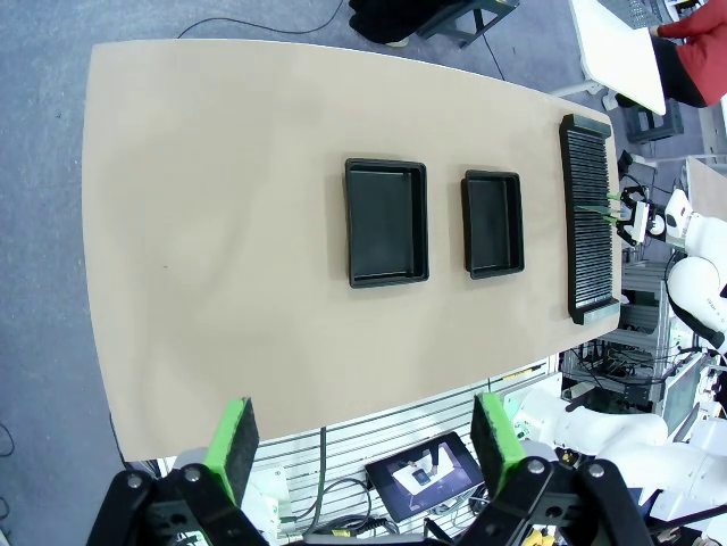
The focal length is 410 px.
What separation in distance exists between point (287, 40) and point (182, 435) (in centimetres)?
143.3

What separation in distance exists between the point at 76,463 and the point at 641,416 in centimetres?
180.5

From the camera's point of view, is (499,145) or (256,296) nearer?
(256,296)

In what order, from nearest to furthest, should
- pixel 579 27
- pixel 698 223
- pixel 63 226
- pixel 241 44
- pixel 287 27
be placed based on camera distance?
pixel 241 44 → pixel 698 223 → pixel 579 27 → pixel 63 226 → pixel 287 27

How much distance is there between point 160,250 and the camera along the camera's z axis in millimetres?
491

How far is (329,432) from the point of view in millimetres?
781

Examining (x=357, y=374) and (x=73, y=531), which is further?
(x=73, y=531)

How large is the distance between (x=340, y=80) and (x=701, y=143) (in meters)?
4.985

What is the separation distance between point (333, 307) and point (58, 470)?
139.1 centimetres

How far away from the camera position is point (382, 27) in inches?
55.42

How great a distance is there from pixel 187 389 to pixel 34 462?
125.1 cm

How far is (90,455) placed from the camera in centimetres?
117.2

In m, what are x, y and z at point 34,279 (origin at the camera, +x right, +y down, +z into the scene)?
(-1.103, 0.003, 1.054)

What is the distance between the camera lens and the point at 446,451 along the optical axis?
872 millimetres

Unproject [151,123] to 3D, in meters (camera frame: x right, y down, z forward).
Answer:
(-0.282, -0.206, 0.466)

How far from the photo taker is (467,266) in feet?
2.329

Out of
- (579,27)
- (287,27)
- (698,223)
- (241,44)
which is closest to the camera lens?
(241,44)

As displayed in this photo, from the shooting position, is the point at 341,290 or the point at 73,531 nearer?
the point at 341,290

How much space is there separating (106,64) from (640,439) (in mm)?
1188

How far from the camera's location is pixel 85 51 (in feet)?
3.425

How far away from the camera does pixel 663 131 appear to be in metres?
2.319

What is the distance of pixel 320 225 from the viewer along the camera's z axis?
590 millimetres

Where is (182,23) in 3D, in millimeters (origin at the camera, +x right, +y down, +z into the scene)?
(-666, -935, 1191)
